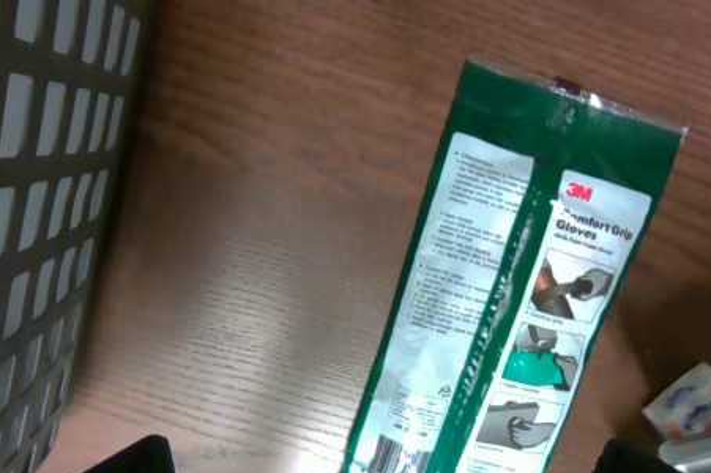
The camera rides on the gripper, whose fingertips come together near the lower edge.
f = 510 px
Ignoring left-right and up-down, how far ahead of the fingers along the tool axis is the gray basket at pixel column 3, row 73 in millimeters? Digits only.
88
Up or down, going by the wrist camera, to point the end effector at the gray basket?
up
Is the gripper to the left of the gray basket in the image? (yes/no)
No
